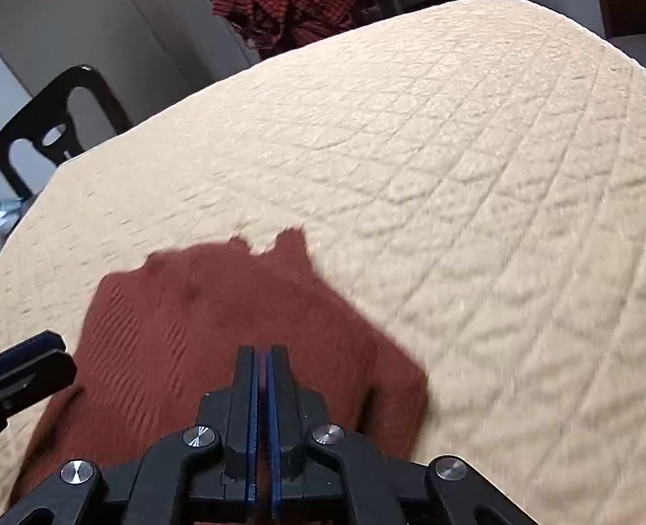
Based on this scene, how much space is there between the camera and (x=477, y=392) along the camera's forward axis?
5.38 inches

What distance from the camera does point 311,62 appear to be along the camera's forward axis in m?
0.441

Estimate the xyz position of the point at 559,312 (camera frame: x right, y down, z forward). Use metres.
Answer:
(0.100, 0.020, 0.142)

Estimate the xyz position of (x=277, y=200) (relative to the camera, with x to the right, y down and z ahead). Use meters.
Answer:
(-0.031, -0.044, 0.271)

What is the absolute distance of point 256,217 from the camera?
0.266m

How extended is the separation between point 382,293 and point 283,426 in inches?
4.35

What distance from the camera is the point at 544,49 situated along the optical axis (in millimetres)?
272

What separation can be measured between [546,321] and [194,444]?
138mm

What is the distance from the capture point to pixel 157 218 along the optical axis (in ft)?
1.078

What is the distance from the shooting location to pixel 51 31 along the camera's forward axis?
0.848m

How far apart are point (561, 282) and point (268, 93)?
37.9 centimetres

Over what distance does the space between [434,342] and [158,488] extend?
0.125 metres

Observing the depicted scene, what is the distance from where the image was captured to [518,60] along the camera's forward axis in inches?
10.77

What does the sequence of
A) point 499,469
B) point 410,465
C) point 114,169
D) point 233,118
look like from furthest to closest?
point 114,169
point 233,118
point 499,469
point 410,465

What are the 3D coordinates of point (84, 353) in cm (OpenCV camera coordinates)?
(-14.7, 5.8, 20.8)

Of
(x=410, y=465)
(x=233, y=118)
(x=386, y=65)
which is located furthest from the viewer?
(x=233, y=118)

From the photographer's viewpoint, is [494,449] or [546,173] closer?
[494,449]

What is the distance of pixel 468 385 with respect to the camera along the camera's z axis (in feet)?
0.459

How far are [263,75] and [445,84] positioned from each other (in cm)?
28.0

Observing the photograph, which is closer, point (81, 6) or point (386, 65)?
point (386, 65)

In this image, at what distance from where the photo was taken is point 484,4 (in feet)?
1.272

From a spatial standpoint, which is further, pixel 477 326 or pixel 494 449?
pixel 477 326

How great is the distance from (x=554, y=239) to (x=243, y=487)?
16.7 centimetres
